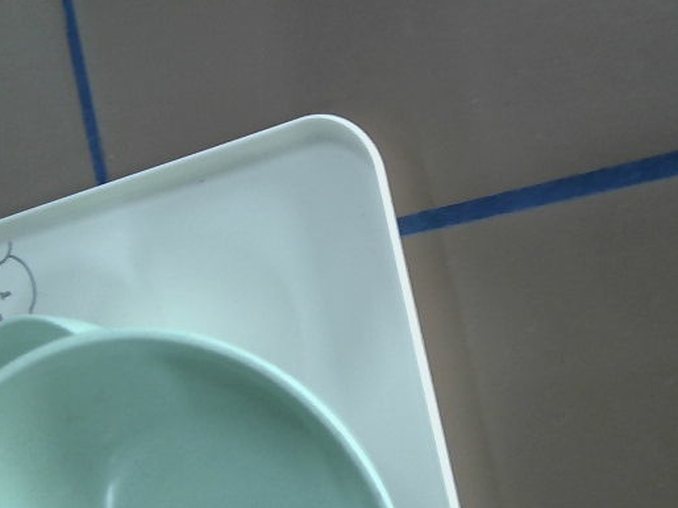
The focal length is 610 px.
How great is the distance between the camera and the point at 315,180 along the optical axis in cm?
31.0

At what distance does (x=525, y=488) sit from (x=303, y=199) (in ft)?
0.573

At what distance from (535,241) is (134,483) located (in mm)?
188

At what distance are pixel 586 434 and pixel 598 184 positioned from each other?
109 millimetres

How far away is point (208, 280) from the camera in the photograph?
1.109 feet

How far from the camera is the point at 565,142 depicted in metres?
0.263

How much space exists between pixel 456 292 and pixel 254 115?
0.142m

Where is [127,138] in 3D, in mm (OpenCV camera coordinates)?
(-125, -68, 363)

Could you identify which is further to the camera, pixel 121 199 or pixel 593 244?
pixel 121 199

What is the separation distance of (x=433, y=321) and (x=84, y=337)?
6.32 inches

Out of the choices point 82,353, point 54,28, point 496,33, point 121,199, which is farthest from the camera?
point 54,28

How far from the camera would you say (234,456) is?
0.645 ft

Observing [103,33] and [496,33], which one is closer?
[496,33]

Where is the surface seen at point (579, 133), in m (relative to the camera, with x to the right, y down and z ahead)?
(0.104, -0.052, 0.261)

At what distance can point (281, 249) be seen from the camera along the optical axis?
31.9 centimetres

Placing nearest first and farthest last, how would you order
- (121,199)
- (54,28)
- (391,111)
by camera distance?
(391,111) < (121,199) < (54,28)

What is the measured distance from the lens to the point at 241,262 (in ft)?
1.079

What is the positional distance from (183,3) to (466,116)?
0.578ft

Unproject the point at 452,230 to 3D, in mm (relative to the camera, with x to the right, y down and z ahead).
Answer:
(53, -11, 285)

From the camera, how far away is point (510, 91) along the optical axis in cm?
27.3

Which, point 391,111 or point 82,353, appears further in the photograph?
point 391,111

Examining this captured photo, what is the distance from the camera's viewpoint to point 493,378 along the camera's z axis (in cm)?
27.8

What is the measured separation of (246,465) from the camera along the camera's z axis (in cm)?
19.6
